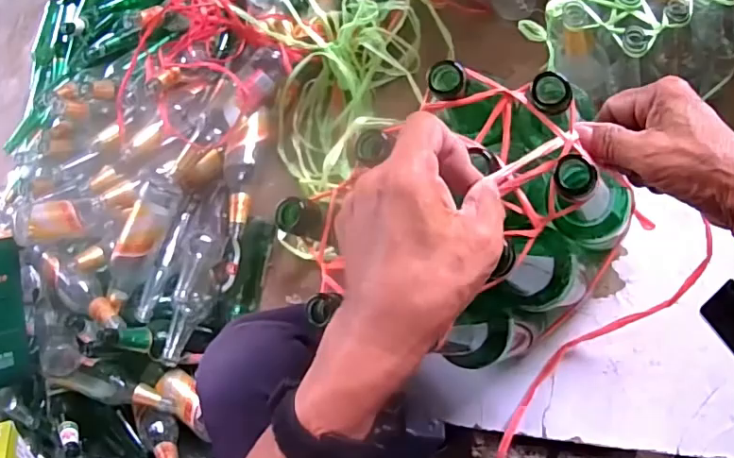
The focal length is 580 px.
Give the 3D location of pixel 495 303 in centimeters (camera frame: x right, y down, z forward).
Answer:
(9.7, 5.5, 42.8)

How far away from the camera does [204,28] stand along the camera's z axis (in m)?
0.91

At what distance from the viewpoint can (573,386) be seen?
0.55 meters

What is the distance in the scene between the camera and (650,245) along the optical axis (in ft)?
1.78

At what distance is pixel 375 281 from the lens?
0.930 ft

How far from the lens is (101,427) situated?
38.26 inches

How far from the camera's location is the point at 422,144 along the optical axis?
295 mm

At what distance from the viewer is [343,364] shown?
28.8 centimetres

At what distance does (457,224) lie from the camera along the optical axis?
284 mm

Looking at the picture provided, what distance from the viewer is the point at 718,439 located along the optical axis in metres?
0.48

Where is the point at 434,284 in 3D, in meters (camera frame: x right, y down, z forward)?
(0.032, 0.026, 0.275)
